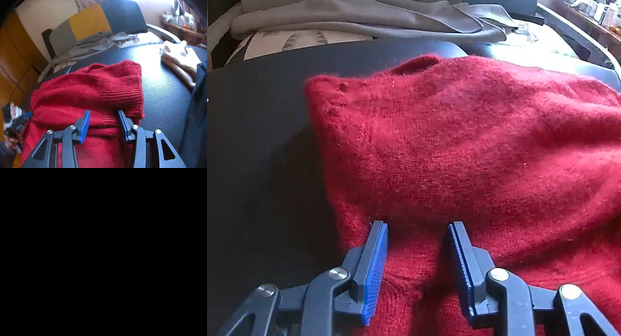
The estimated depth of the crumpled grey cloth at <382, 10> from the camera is 0.51 m.
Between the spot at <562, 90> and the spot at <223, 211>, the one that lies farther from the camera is the spot at <562, 90>.
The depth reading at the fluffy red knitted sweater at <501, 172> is 0.13 m.
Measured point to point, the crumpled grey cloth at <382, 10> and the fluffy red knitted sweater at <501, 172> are 0.56 m apart.
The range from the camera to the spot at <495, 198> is 0.12 m.
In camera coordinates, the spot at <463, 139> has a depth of 0.14 m.
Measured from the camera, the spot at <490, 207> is 0.12 m away.
